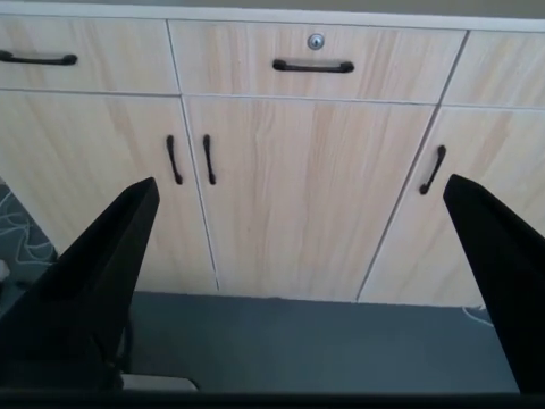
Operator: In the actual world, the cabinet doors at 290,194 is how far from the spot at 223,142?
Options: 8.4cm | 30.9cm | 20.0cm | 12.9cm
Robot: 20.0cm
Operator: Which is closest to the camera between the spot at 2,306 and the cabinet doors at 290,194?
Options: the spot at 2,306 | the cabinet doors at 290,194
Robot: the cabinet doors at 290,194
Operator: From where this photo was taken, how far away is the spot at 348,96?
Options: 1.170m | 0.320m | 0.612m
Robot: 0.612m
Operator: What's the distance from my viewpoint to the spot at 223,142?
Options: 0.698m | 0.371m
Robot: 0.698m
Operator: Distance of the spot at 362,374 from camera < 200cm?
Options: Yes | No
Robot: Yes
